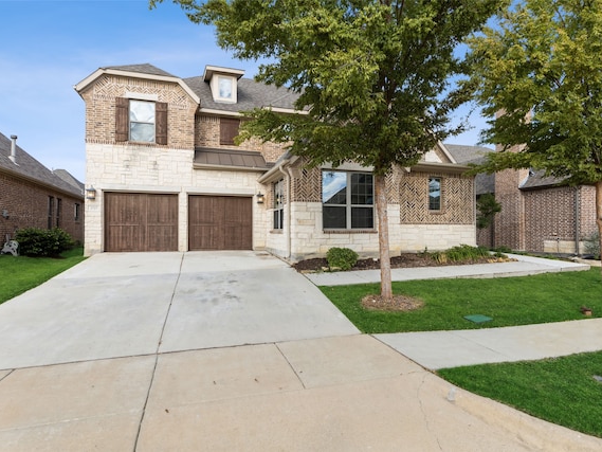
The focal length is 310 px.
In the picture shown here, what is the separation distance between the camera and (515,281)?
8.19m

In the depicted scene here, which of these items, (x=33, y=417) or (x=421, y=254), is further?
(x=421, y=254)

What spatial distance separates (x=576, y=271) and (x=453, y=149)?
15154 millimetres

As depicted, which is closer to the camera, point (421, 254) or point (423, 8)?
point (423, 8)

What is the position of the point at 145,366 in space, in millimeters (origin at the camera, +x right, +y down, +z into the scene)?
(-1786, 1617, 3581)

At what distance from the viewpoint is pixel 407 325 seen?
16.5 ft

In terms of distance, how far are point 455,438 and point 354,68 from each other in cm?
438

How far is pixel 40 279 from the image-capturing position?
745 centimetres

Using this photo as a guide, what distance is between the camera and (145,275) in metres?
8.11

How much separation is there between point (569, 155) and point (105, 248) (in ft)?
49.2

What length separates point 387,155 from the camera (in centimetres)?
625

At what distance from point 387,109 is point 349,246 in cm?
522

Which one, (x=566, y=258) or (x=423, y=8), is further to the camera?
(x=566, y=258)

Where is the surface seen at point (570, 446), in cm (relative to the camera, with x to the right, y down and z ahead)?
(204, 167, 239)

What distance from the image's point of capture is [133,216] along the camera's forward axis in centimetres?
1233

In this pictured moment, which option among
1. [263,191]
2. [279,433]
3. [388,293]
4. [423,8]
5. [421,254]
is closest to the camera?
[279,433]

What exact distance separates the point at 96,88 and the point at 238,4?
936cm

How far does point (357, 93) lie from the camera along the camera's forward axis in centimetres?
492

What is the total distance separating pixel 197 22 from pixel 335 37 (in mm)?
3251

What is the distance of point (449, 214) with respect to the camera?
39.4ft

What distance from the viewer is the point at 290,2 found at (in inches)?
189

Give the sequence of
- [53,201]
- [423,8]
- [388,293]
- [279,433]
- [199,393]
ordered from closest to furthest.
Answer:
[279,433], [199,393], [423,8], [388,293], [53,201]

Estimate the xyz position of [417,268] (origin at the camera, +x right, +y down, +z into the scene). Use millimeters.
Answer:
(3558, 1295, 9600)
